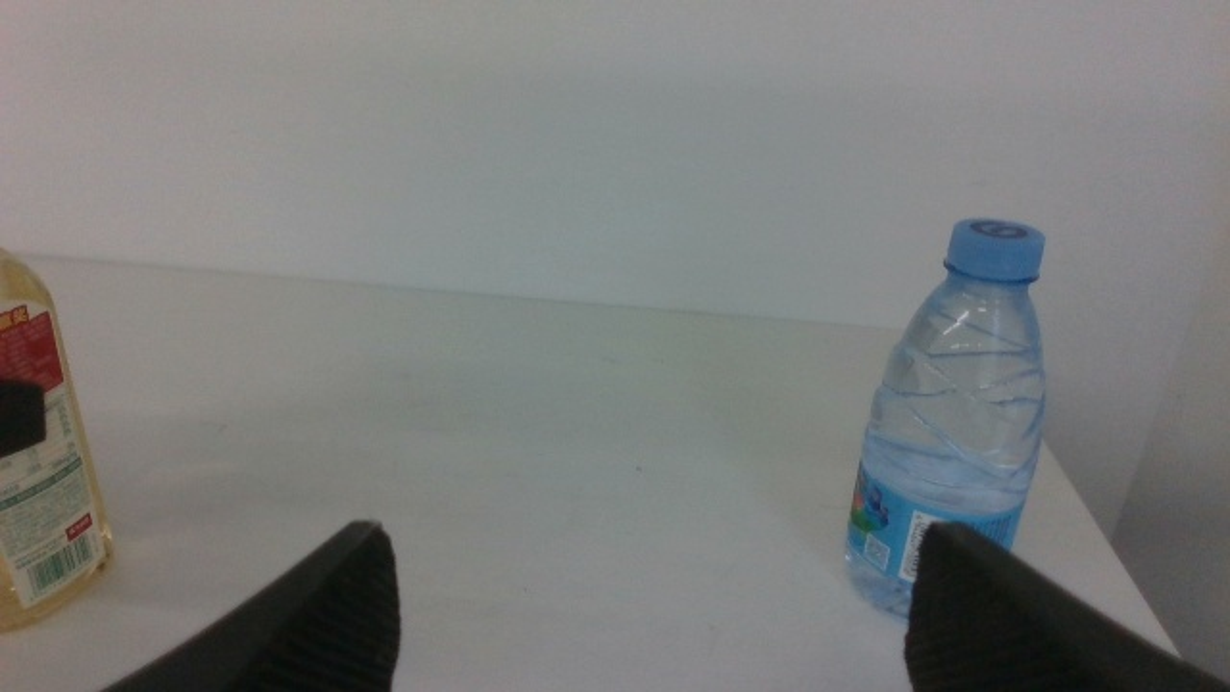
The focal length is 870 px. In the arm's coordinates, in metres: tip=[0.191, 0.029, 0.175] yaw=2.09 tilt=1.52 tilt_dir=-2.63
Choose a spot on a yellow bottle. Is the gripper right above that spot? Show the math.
Yellow bottle: at (39, 462)
Spot straight below the gripper: below the picture
Error right in the picture ≈ -0.217 m
Error up in the picture ≈ 0.186 m
Picture right, in the arm's axes = (cos(yaw), sin(yaw)) = (cos(2.09), sin(2.09)) = (-0.496, 0.868)
Picture up, in the arm's axes = (-sin(yaw), cos(yaw)) = (-0.868, -0.496)
Move = error right × picture right + error up × picture up = -0.217 × (-0.496, 0.868) + 0.186 × (-0.868, -0.496) = (-0.054, -0.281) m
Goal = tip + move = (0.191, 0.029) + (-0.054, -0.281) = (0.137, -0.252) m
Distance to move = √((-0.054)² + (-0.281)²) = 0.286 m
Lined up (within 0.02 m)? 0.286 ≥ 0.02, so no
